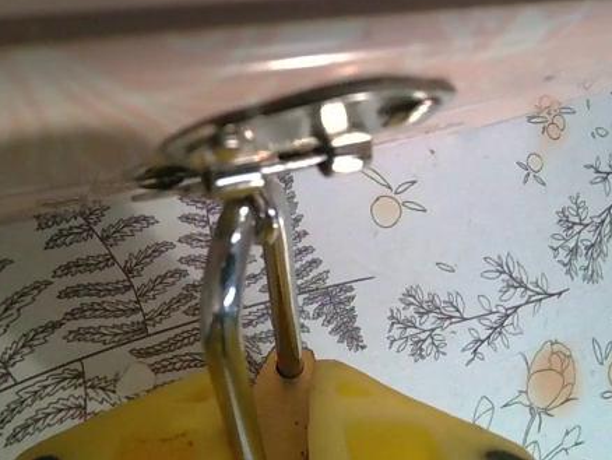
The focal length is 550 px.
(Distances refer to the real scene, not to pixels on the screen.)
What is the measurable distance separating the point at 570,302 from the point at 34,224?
138 mm

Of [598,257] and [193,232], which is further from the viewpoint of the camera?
[598,257]

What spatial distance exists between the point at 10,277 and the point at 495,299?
0.374ft

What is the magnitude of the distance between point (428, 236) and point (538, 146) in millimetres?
48

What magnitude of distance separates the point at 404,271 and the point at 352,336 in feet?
0.067

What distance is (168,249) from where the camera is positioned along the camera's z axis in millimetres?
109

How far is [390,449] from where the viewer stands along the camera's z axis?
7.6 cm

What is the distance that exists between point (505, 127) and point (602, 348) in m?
0.068

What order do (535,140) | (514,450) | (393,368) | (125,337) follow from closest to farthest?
(514,450) < (125,337) < (393,368) < (535,140)

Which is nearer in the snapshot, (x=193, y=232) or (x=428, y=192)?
(x=193, y=232)

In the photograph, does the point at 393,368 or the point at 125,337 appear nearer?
the point at 125,337

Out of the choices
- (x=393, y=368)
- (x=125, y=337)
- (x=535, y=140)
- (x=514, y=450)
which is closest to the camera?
(x=514, y=450)

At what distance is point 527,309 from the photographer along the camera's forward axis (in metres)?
0.150

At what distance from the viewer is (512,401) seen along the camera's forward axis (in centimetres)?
14.5

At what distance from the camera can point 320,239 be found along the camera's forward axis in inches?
4.89

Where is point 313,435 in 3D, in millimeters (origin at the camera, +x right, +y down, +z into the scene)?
(1, 26, 72)

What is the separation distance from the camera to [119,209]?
0.105m

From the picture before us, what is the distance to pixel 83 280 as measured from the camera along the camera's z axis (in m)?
0.101

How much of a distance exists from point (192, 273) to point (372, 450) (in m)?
0.052

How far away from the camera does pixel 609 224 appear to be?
0.548 ft

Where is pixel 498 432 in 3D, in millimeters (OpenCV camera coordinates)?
(47, 50, 142)

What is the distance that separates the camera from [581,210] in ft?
0.532

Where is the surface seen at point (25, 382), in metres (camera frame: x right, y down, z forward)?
(-0.051, 0.028, 0.096)
